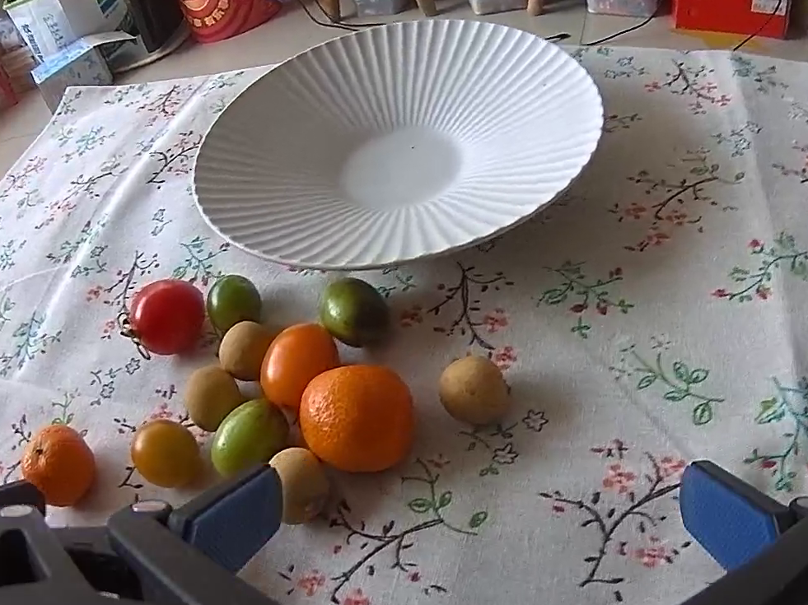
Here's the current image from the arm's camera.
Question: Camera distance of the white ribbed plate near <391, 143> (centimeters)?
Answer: Depth: 33.5 cm.

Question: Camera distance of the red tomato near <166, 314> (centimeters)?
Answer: The camera is 25.6 cm from the red tomato near <166, 314>.

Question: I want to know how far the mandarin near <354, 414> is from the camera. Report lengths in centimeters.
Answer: Roughly 19.8 cm from the viewpoint.

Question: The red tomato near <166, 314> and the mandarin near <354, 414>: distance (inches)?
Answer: 4.8 in

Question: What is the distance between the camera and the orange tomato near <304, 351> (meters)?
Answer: Roughly 0.231 m from the viewpoint.

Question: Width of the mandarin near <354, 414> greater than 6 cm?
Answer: no

